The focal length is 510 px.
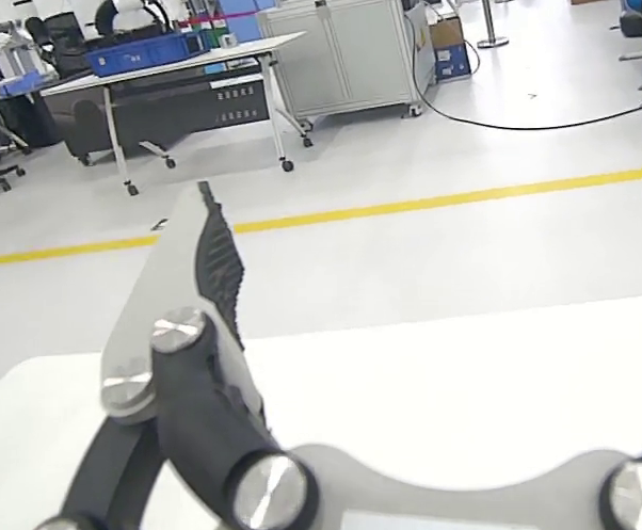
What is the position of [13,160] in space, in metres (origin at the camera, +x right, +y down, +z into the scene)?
(-2.890, -1.002, 5.333)

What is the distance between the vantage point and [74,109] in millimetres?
4034

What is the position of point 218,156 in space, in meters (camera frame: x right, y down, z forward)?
(-0.703, -0.776, 3.762)

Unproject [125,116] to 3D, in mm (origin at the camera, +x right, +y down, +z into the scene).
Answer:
(-1260, -971, 3514)

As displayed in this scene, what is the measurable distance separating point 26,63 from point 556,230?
4952 millimetres

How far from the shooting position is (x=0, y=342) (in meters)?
2.44

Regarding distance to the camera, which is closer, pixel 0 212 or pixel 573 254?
pixel 573 254

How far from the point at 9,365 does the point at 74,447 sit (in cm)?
186.2

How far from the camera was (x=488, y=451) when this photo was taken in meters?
0.46

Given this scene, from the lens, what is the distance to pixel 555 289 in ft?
5.26

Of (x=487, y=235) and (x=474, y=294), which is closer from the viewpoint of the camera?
(x=474, y=294)

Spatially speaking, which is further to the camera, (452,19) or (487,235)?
(452,19)

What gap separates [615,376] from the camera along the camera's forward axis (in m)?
0.46

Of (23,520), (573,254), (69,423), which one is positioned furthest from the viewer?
(573,254)

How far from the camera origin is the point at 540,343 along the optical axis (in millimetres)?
528

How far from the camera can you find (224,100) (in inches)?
129.23

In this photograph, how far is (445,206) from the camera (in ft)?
7.39

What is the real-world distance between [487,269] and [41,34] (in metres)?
4.12

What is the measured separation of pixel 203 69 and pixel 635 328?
3.21 meters

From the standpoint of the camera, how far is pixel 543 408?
47.0 centimetres

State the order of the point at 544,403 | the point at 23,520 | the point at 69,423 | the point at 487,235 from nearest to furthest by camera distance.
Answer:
1. the point at 544,403
2. the point at 23,520
3. the point at 69,423
4. the point at 487,235

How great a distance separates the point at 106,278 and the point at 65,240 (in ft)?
2.37

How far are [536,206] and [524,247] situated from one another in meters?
0.29
